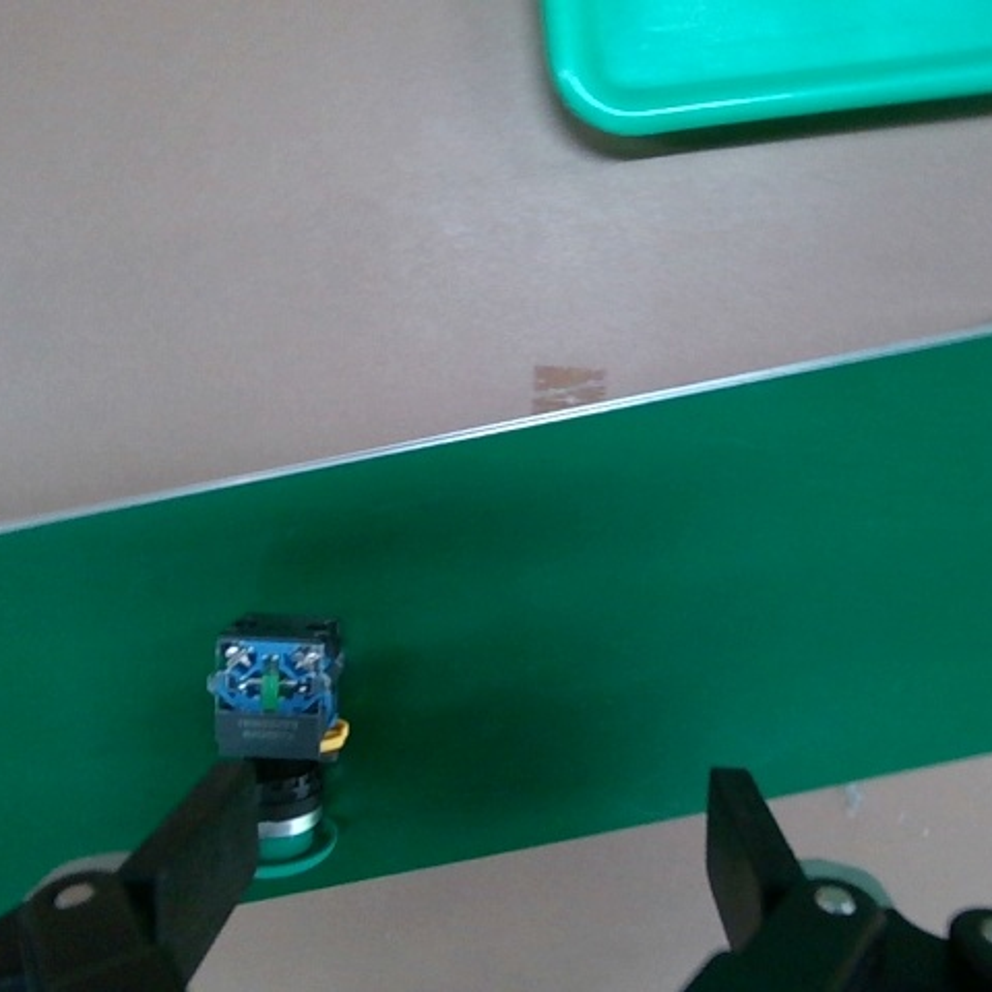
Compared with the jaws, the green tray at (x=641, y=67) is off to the right.
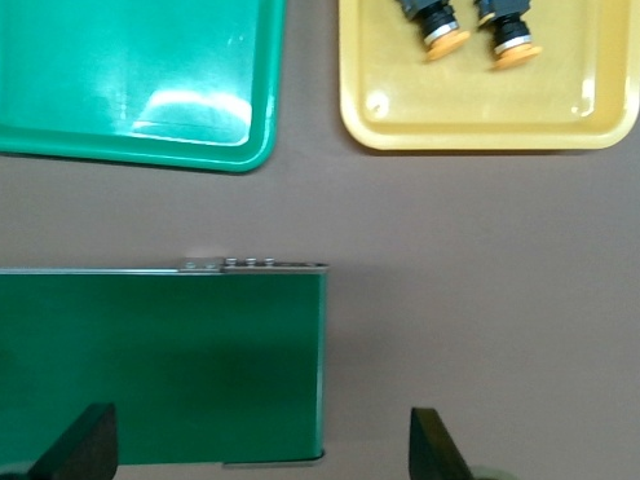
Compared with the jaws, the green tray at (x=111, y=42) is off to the left.
